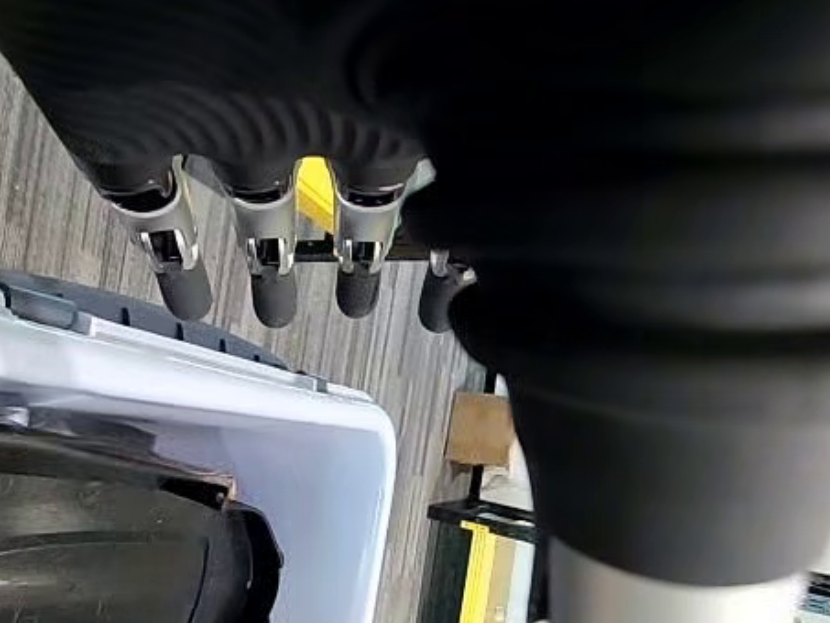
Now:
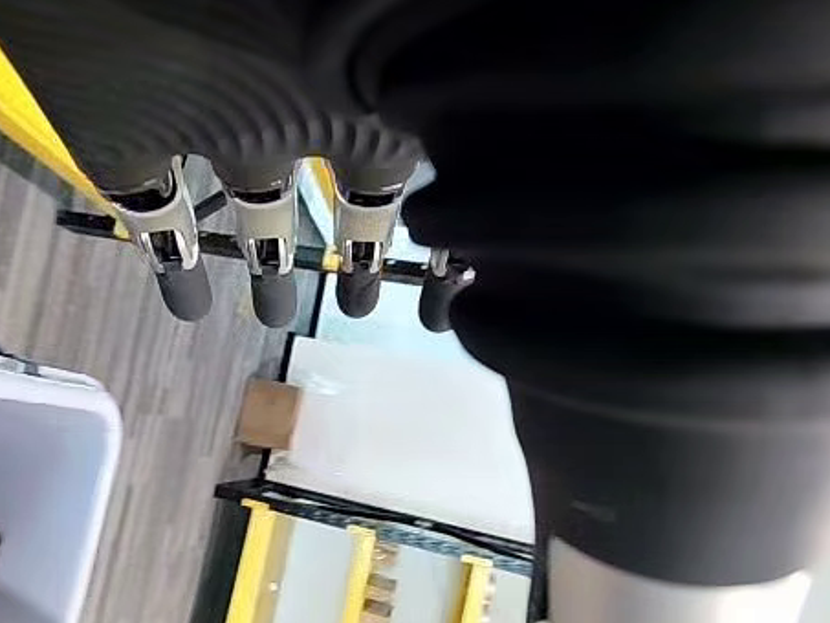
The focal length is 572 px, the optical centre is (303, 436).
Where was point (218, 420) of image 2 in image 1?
[429, 437]
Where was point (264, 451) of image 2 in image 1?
[475, 469]
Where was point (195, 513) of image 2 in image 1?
[411, 535]
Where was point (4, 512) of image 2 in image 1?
[283, 534]
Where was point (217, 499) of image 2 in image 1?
[431, 520]
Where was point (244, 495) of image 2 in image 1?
[460, 517]
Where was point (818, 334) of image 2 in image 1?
on the gripper
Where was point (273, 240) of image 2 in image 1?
on the gripper
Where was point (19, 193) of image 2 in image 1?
hidden
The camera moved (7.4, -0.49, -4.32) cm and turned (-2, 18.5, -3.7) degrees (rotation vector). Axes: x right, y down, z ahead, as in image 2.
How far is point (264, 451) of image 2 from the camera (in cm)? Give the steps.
In image 1: (475, 469)
Lens distortion: small
With the camera's turn undone = (475, 469) rotated by (2, -18.5, 3.7) degrees = (284, 453)
Parallax in x = 284 - 264 = 20 px
Pixels from centre = 284 - 303 = -19 px
Depth = (focal length * move right - pixels from centre * move ahead) / parallax = (572 * 7.4 - (-19) * (-4.32)) / 20 = (4232.8 - 82.08) / 20 = 4150.72 / 20 = 207.5 cm
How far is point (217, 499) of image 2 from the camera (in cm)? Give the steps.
In image 1: (431, 520)
Lens distortion: small
With the camera's turn undone = (431, 520) rotated by (2, -18.5, 3.7) degrees = (239, 500)
Parallax in x = 239 - 217 = 22 px
Pixels from centre = 239 - 303 = -64 px
Depth = (focal length * move right - pixels from centre * move ahead) / parallax = (572 * 7.4 - (-64) * (-4.32)) / 22 = (4232.8 - 276.48) / 22 = 3956.32 / 22 = 179.8 cm
